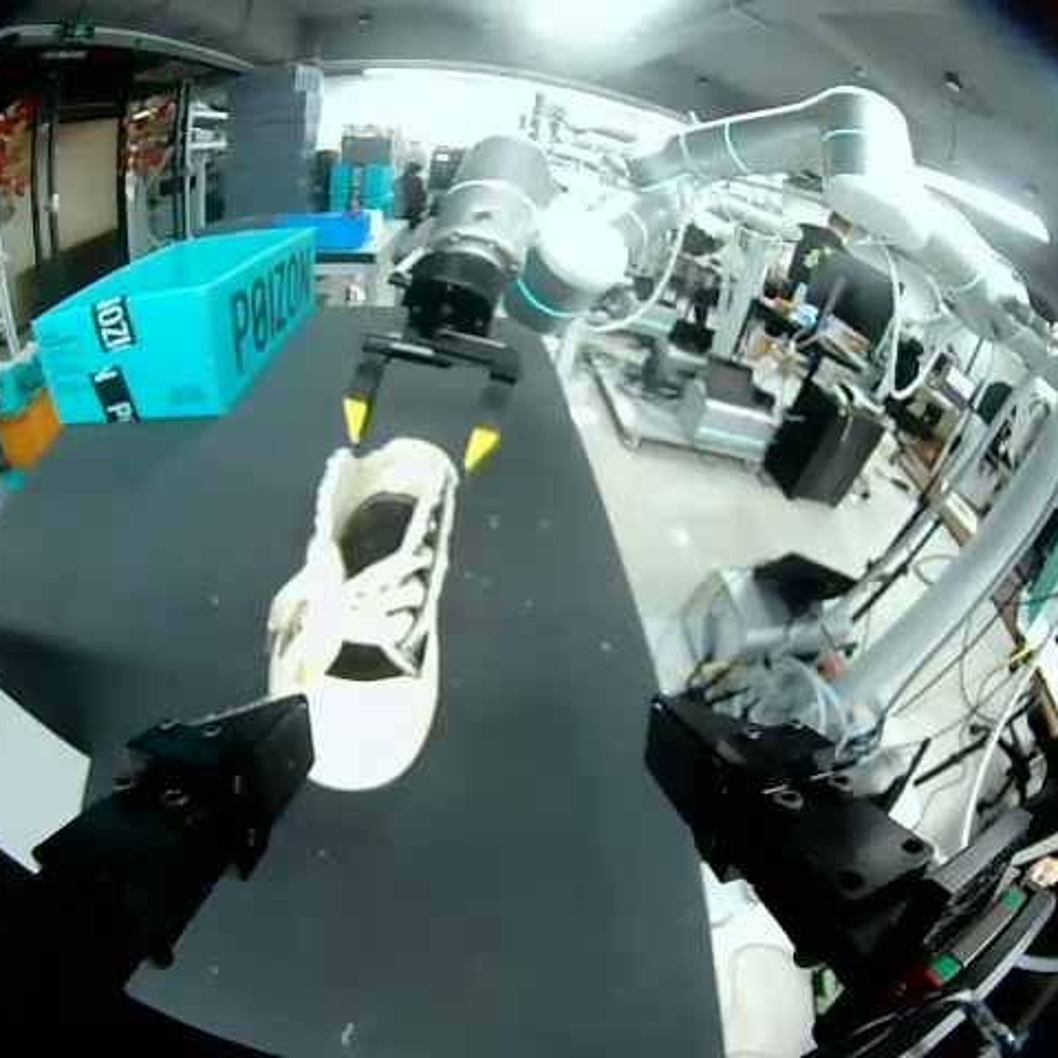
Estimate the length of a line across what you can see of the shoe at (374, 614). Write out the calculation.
Actual span ~ 9.0 cm
Edges: (272, 605), (435, 620)
Span in pixels = sqrt((435 - 272)**2 + (620 - 605)**2) = 164 px
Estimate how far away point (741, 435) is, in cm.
197.5
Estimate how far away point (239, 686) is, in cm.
25.7
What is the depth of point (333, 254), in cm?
127.4
